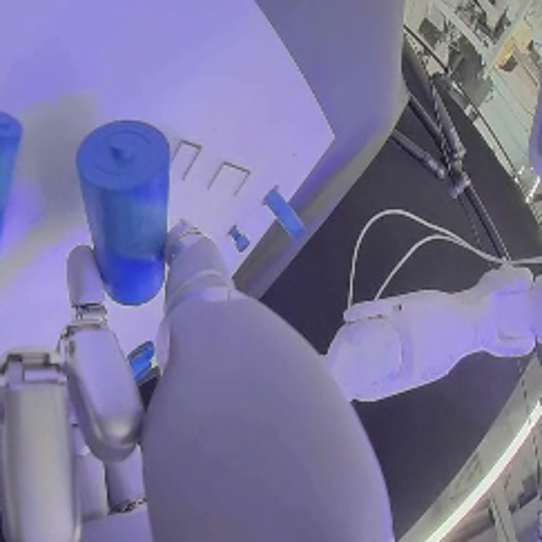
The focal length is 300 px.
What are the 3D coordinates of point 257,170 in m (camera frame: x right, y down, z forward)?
(-0.009, -0.067, 0.254)

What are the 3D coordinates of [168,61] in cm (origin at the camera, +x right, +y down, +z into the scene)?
(-3.8, -7.4, 11.5)

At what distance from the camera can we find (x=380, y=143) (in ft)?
2.319

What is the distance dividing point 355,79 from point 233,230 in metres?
0.187

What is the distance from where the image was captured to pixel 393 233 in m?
0.791

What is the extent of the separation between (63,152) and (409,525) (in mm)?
1440

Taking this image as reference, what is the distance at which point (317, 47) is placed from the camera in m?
0.208

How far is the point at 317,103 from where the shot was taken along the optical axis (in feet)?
0.883

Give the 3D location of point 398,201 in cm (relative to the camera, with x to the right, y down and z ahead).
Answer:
(33.2, -14.4, 77.4)

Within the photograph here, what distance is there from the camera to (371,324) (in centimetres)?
42.7

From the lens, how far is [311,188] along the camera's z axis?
17.73 inches

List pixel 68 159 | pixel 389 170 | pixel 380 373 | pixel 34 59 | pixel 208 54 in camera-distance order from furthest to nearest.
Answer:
pixel 389 170 → pixel 380 373 → pixel 208 54 → pixel 68 159 → pixel 34 59

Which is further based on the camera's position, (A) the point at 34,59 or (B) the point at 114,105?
(B) the point at 114,105

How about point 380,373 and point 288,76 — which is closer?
point 288,76

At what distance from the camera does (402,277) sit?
31.73 inches

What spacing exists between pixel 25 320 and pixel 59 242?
0.052 meters

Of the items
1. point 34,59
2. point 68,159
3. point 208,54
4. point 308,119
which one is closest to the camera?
point 34,59

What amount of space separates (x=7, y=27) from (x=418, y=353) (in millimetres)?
485

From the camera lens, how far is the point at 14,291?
113 millimetres

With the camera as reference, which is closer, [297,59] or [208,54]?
[208,54]

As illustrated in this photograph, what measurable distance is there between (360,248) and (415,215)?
0.538 feet

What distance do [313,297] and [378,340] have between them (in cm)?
43.8

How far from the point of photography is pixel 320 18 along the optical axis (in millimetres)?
187
